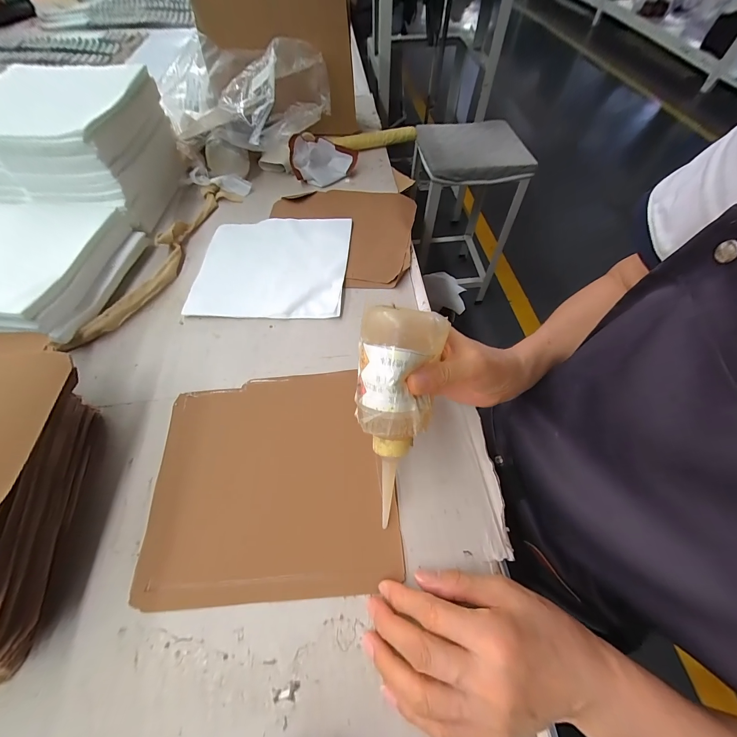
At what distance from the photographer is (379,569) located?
9.86 inches

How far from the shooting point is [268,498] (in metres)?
0.291

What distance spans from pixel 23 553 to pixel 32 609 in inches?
1.55

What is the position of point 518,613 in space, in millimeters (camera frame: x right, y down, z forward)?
(97, 160, 203)

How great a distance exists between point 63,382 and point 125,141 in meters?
0.410

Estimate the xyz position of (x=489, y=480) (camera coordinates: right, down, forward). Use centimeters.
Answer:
(10.8, 10.0, 27.8)

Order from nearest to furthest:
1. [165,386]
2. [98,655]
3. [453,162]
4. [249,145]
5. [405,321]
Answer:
[405,321] < [98,655] < [165,386] < [249,145] < [453,162]

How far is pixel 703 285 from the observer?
0.191 meters

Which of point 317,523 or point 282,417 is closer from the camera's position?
point 317,523

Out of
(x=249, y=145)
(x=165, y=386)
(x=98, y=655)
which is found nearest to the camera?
(x=98, y=655)

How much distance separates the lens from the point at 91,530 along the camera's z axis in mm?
281

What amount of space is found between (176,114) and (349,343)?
566mm

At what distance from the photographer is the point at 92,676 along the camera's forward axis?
0.748ft

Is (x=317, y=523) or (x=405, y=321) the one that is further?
(x=317, y=523)

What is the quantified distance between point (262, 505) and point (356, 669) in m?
0.141

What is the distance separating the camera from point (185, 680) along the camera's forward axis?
0.223 metres

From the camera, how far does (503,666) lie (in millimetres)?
176

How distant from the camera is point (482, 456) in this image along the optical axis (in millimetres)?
287

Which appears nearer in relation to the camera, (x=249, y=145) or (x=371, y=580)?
(x=371, y=580)

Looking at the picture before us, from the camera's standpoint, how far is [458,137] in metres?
1.083

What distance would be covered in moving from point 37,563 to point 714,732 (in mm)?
449

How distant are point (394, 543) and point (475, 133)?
1.263m

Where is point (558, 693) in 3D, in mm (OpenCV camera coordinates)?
(113, 194, 187)
